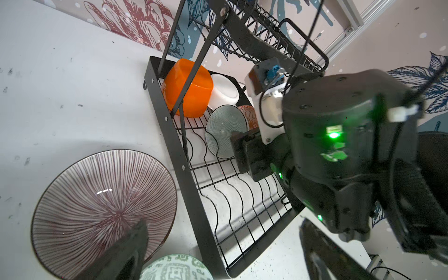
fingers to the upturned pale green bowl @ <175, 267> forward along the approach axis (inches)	2
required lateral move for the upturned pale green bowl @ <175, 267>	left
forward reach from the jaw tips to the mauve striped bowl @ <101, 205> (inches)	3
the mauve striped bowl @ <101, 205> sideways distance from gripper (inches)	left 5
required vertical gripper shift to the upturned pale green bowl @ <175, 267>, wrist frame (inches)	down 5
